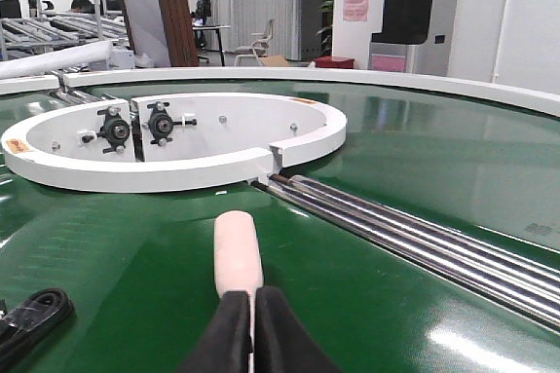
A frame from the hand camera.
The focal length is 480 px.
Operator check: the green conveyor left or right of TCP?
Right
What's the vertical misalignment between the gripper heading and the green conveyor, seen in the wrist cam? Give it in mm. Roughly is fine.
Down: 169 mm
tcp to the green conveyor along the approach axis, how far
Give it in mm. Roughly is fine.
About 186 mm
